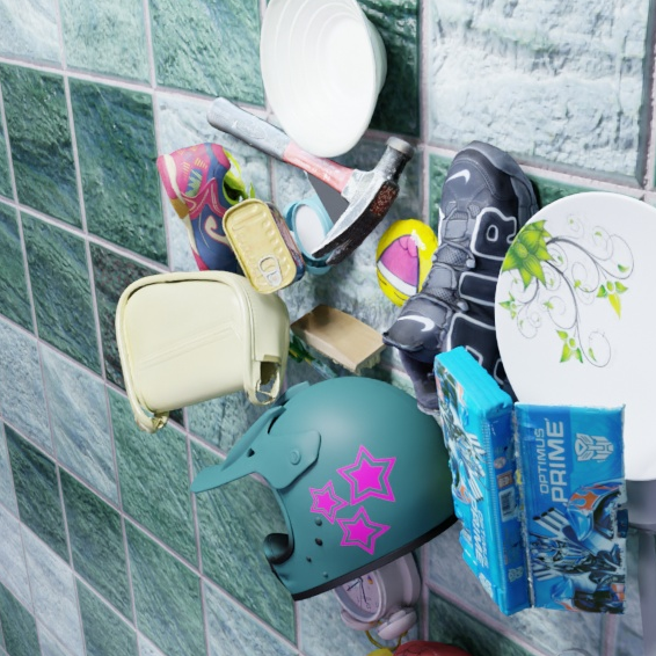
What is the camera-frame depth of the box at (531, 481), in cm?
89.4
